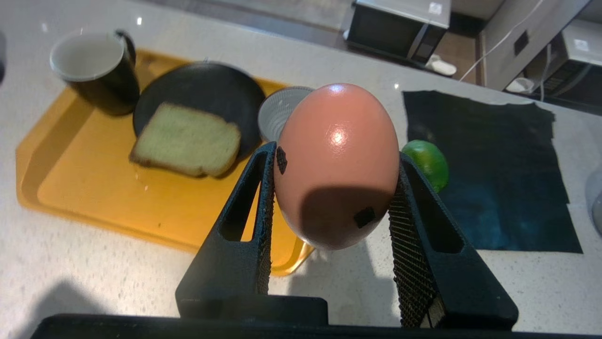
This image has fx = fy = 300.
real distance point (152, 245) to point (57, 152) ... 19.5 cm
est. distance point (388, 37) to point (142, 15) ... 142.7 cm
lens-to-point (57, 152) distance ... 41.6 cm
